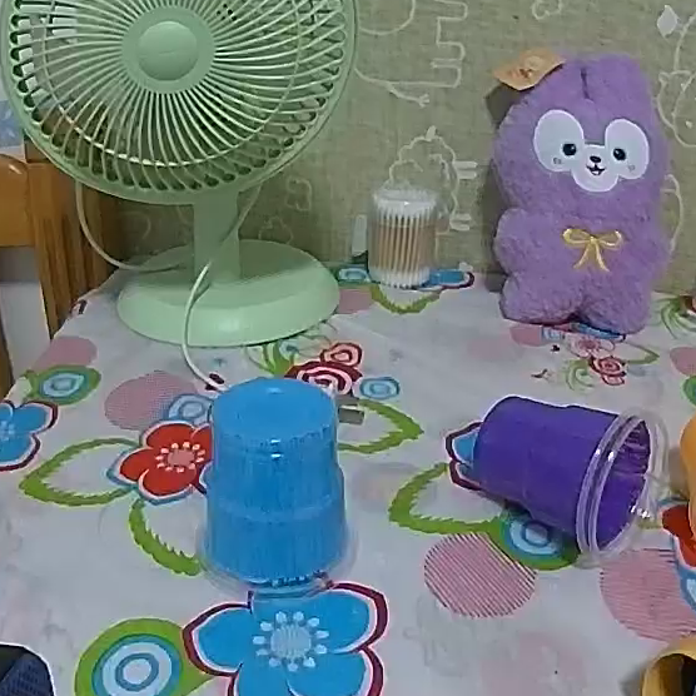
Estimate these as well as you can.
Teleop here, how wide is the blue cup near (272, 476) so I can set the jaws? A rough figure will do. roughly 6 centimeters
The purple cup near (571, 465): how wide? A rough figure will do. roughly 6 centimeters
What's the length of the vector from the green fan near (174, 40) to the purple plush toy near (578, 154)? A rough figure will do. roughly 31 centimeters
Check the length of the blue cup near (272, 476). A rough figure will do. roughly 9 centimeters
checking depth order, the green fan or the purple plush toy nearer the camera? the green fan
